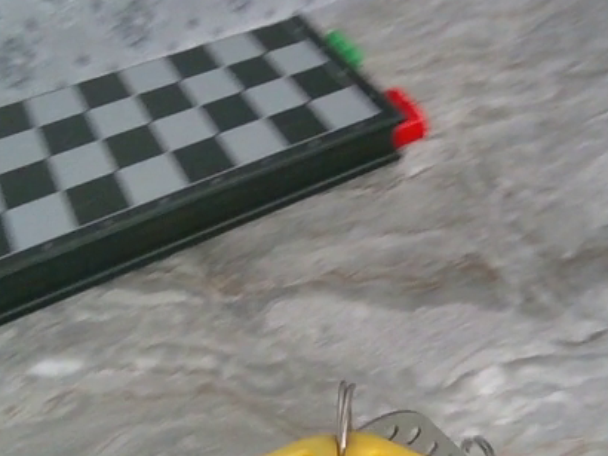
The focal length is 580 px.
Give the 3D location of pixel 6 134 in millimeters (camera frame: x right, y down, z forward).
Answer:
(-228, -72, 458)

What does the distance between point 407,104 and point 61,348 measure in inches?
13.01

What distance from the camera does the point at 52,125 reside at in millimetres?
464

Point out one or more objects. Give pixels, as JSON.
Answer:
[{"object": "keyring", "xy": [344, 412]}]

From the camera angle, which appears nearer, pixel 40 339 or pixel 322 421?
pixel 322 421

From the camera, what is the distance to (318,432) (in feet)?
1.106

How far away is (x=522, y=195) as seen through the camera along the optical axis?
1.494 ft

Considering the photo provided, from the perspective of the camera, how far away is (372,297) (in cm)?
39.7

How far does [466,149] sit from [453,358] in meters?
0.201

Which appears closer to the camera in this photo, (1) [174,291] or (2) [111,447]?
(2) [111,447]

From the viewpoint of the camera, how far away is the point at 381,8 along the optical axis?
2.123ft

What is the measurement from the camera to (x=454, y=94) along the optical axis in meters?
0.542

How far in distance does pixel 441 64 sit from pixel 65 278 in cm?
39.5

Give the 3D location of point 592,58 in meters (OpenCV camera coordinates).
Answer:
(0.289, -0.169, 0.574)

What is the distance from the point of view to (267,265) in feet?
1.375

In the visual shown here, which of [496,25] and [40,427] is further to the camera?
[496,25]

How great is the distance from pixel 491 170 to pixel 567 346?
16.5 cm

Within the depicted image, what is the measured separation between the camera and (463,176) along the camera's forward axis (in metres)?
0.472
